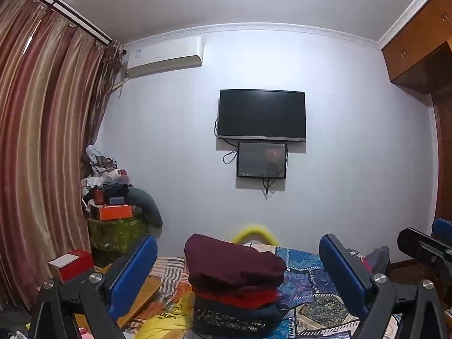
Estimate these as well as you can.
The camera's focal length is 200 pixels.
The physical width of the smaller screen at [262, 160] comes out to 0.39 m.
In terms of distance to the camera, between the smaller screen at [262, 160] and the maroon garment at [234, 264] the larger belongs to the smaller screen.
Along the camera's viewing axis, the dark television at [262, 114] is 1.52 m out.
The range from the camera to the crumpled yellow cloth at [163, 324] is 0.44 m.
